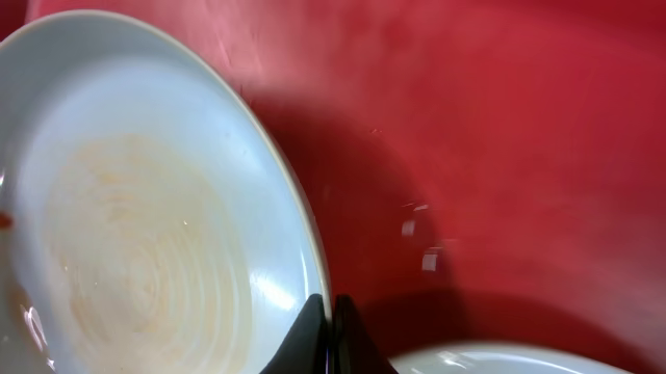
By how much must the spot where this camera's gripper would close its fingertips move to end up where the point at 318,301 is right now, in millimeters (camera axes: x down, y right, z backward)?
(-6, -3, 10)

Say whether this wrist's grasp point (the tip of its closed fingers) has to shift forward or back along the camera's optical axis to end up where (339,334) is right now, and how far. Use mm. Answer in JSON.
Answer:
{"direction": "back", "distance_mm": 25}

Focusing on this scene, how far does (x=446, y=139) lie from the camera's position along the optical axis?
0.415ft

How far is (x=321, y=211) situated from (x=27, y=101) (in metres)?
0.11

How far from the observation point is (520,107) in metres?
0.12

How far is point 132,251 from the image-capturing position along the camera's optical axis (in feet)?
0.38

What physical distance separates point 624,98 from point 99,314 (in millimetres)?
202

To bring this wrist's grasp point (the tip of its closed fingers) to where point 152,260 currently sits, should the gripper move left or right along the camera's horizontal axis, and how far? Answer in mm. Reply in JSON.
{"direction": "left", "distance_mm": 60}

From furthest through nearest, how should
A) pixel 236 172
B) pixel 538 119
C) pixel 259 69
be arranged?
pixel 259 69 → pixel 538 119 → pixel 236 172

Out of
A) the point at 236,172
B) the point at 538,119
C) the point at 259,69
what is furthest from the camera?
the point at 259,69

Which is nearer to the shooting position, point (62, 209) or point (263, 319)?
point (263, 319)

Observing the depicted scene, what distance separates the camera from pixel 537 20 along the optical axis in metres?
0.12

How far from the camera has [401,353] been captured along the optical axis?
0.14m

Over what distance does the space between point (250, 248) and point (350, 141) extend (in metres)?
0.06

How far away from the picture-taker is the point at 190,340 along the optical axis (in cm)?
11.3

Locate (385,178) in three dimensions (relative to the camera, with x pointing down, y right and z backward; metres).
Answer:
(-0.003, 0.022, -0.133)

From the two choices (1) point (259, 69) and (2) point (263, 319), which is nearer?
(2) point (263, 319)

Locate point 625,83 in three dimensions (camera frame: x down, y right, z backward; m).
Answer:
(-0.034, 0.099, -0.112)

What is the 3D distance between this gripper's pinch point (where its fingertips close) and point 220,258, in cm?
3.8

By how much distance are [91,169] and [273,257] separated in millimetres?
75

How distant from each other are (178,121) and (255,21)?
6.3 centimetres

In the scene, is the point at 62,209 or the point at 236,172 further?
the point at 62,209

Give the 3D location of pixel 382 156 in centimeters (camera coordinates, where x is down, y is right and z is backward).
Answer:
(-1.1, 2.1, -13.2)

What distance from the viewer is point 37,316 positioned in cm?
13.7

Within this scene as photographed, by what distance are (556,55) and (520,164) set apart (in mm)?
39

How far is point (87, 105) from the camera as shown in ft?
0.37

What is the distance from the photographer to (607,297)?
0.12 metres
